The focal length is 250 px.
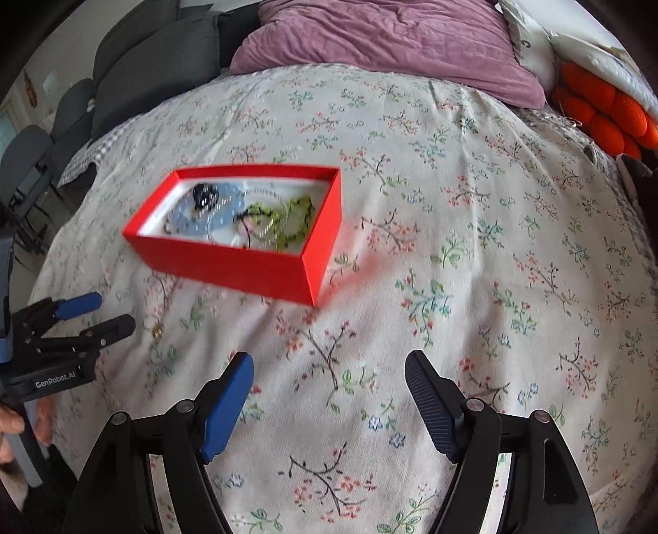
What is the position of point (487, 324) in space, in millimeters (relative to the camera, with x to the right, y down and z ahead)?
(117, 27, 162)

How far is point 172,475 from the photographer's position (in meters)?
0.041

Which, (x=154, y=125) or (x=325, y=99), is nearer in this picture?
(x=325, y=99)

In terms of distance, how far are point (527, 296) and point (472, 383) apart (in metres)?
0.092

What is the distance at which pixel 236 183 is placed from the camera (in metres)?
0.200

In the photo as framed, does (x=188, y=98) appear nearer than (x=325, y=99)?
No

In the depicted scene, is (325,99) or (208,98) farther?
(208,98)

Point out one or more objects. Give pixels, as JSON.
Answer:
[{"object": "crumpled mauve pillow", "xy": [391, 37]}, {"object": "green beaded strand", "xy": [296, 217]}, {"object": "knobbly orange cushion", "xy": [605, 122]}, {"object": "thin silvery chain", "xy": [263, 222]}]

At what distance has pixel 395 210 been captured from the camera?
0.731ft

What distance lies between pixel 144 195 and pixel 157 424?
0.342 metres

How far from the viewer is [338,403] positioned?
0.481 feet

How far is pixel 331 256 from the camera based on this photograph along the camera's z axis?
205 mm

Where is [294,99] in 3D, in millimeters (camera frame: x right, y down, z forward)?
(-55, -295, 311)

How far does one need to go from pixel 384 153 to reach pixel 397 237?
0.122m

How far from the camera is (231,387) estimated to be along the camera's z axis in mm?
86

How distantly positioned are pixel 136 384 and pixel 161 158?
0.359 metres

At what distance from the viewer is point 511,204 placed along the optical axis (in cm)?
21.4

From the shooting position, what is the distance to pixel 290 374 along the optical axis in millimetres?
159
